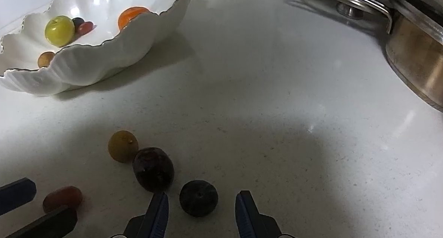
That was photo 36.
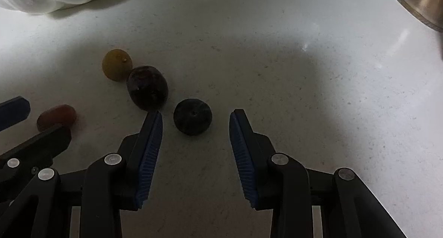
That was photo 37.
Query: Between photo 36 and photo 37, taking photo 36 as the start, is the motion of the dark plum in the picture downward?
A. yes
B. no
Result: B. no
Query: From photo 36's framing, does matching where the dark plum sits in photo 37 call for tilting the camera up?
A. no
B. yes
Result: A. no
